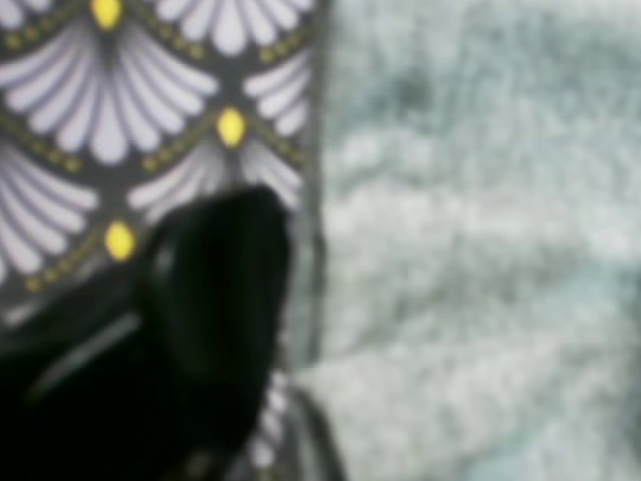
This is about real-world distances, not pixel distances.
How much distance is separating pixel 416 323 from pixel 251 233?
0.03 meters

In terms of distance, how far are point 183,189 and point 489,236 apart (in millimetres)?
55

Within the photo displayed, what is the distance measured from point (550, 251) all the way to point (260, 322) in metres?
0.04

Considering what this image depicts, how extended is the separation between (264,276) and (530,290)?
39mm

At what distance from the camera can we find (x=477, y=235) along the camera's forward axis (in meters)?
0.09

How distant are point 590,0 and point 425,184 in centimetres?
3.7

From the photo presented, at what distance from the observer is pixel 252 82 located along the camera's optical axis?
12.0 centimetres

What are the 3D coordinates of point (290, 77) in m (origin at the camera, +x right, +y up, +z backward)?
(-0.004, 0.028, -0.120)

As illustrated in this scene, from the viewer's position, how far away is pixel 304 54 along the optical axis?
12.0 centimetres

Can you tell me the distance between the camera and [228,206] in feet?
0.29

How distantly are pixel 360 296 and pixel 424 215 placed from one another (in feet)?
0.05

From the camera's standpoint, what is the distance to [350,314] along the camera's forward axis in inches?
3.57

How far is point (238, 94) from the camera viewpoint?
120mm

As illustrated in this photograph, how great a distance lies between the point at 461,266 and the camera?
0.302 feet

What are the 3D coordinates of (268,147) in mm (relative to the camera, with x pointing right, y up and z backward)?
(-8, 16, -121)

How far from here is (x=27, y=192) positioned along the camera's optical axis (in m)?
0.12

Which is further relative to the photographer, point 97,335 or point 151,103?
point 151,103

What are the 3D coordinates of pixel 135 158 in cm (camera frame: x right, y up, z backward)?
(-2.9, 1.3, -12.0)

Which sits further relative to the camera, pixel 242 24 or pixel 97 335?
pixel 242 24

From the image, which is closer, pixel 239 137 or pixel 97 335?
pixel 97 335

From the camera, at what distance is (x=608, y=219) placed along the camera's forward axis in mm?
97
